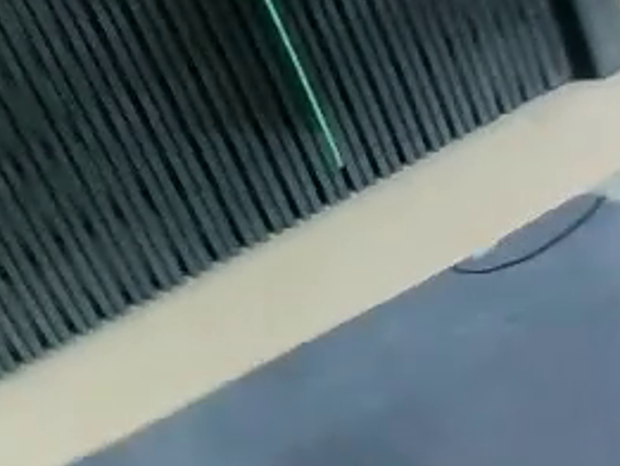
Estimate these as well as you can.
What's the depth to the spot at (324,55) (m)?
0.42

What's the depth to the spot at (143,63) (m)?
0.39

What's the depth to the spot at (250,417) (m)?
1.49

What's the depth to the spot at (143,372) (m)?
0.44

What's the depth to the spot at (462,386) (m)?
1.61

